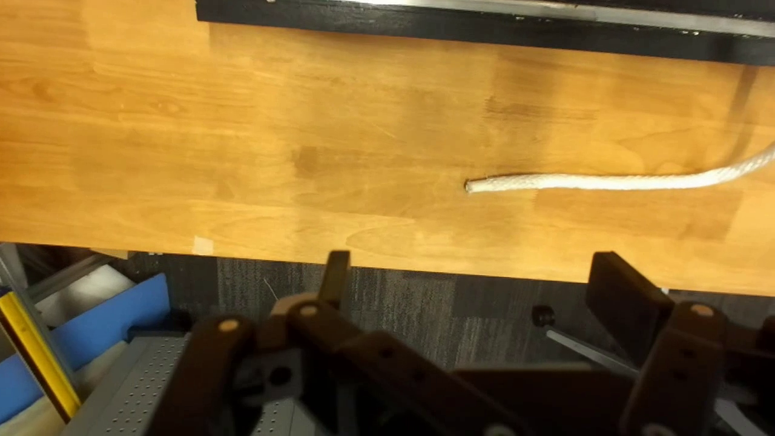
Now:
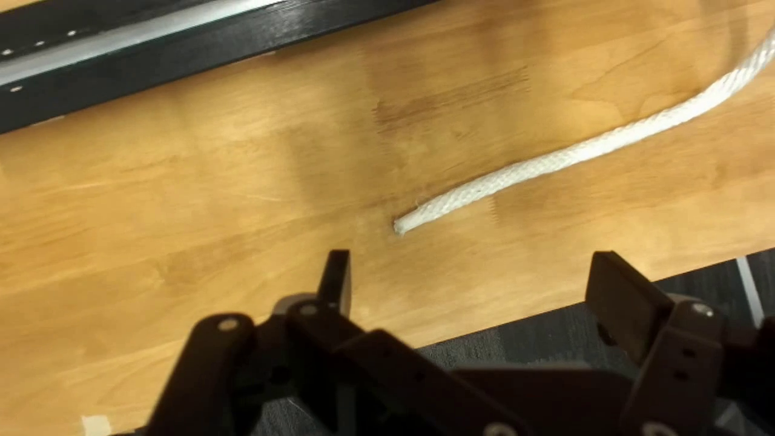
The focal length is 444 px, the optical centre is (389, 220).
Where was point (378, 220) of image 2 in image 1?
[456, 177]
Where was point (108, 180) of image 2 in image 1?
[282, 76]
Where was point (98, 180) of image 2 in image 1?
[276, 74]
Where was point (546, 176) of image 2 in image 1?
[579, 190]
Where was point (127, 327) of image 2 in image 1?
[252, 186]
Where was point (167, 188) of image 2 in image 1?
[322, 98]
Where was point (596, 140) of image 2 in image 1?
[621, 179]
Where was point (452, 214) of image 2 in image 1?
[507, 192]
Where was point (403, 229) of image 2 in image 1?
[471, 190]
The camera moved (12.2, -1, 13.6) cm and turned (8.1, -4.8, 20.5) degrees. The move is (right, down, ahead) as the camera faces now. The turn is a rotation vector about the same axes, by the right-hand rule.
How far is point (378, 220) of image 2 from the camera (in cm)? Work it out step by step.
Match in image 1: (456, 177)
Lens distortion: small
Without the rotation = (456, 177) rotated by (-8.1, 4.8, -20.5) degrees = (485, 211)
Parallax in x = 485 - 378 = 107 px
Pixels from centre = 485 - 389 = 96 px
Depth = (focal length * move right - pixels from centre * move ahead) / parallax = (444 * 12.2 - 96 * 13.6) / 107 = (5416.8 - 1305.6) / 107 = 4111.2 / 107 = 38.4 cm
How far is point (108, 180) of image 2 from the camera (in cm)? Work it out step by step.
Match in image 1: (282, 76)
Lens distortion: small
Without the rotation = (282, 76) rotated by (-8.1, 4.8, -20.5) degrees = (292, 181)
Parallax in x = 292 - 108 = 184 px
Pixels from centre = 292 - 389 = -97 px
Depth = (focal length * move right - pixels from centre * move ahead) / parallax = (444 * 12.2 - (-97) * 13.6) / 184 = (5416.8 - (-1319.2)) / 184 = 6736 / 184 = 36.6 cm
